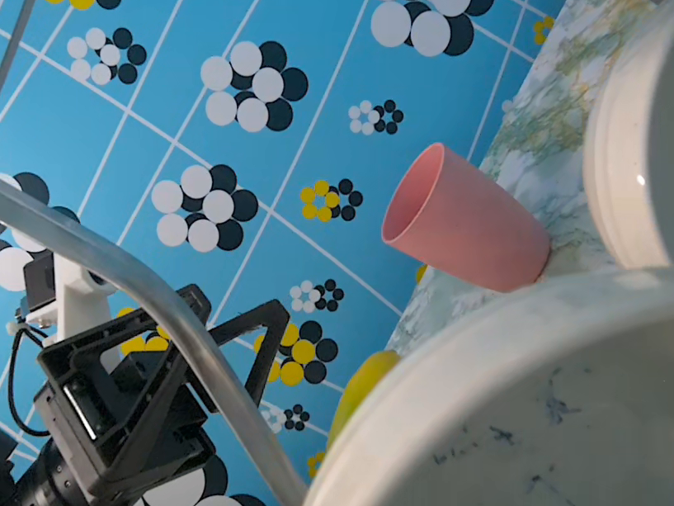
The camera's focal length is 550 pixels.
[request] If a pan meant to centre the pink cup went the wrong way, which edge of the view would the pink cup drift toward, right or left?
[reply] Right
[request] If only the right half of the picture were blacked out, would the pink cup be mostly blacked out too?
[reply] Yes
